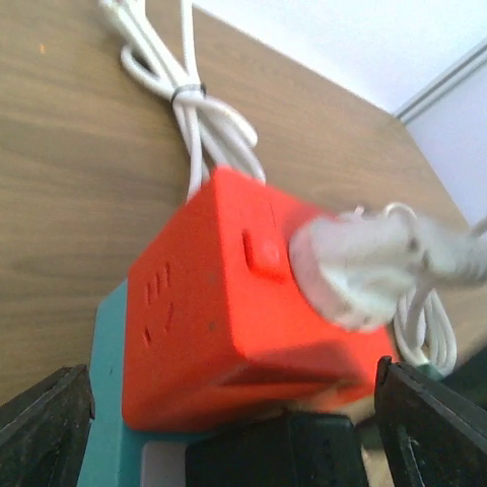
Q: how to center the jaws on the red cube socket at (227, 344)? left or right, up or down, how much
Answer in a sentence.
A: Aiming the tool tip at the red cube socket without moving forward requires 0.2cm left and 1.7cm up.
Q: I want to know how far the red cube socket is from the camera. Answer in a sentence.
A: In camera coordinates, the red cube socket has a depth of 8.4cm.
